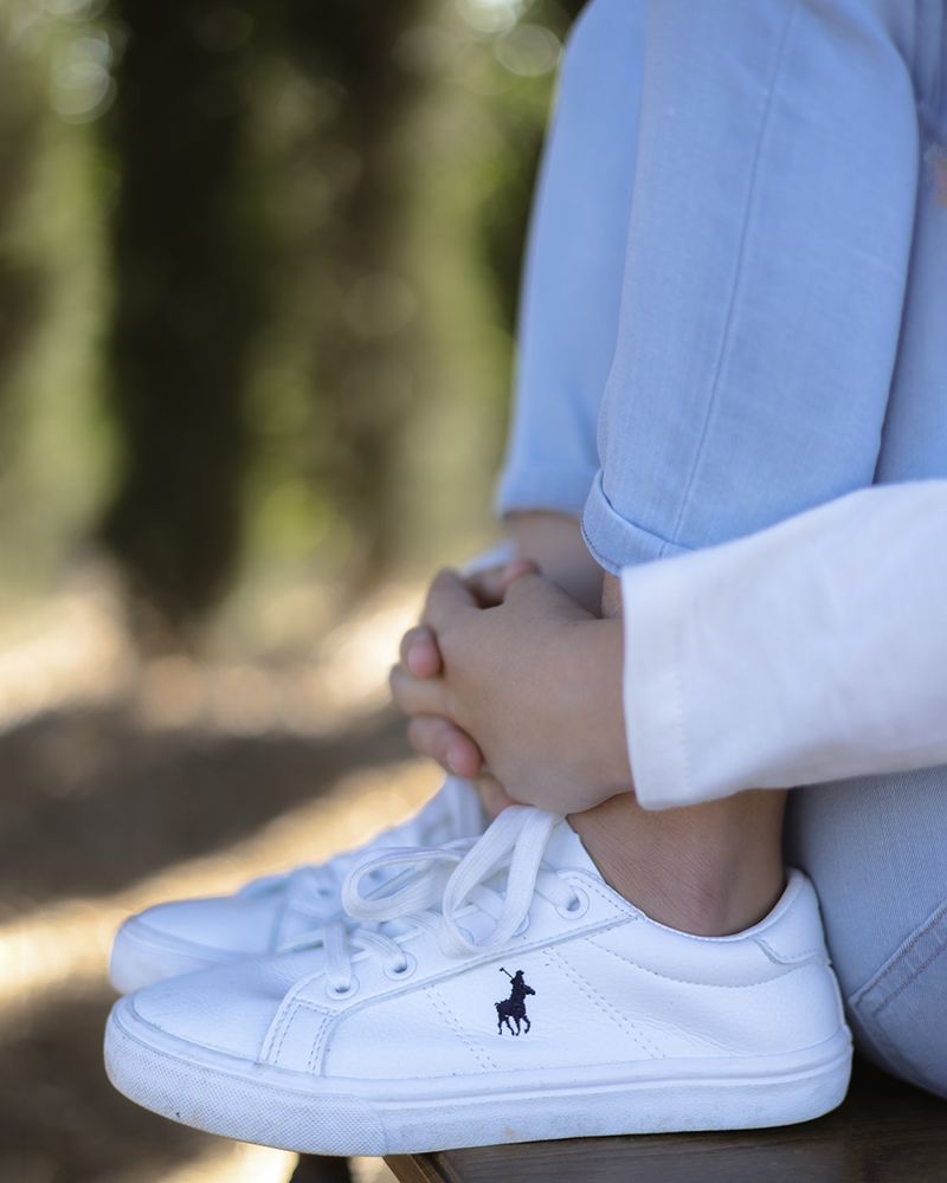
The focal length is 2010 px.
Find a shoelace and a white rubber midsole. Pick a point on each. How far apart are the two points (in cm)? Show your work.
Shoelace: pixel (444, 898), depth ≈ 68.8 cm
White rubber midsole: pixel (466, 1100), depth ≈ 66.3 cm
Gap in the image plane ≈ 6.3 cm
Depth gap = 68.8 − 66.3 = 2.5 cm
Distance = √(gap in the image plane² + depth gap²) = √(6.3² + 2.5²) = 6.8 cm
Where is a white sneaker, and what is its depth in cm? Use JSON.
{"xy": [496, 1014], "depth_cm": 67.3}
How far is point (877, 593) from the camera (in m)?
0.598
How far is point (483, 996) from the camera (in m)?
0.676
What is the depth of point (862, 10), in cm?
65.9
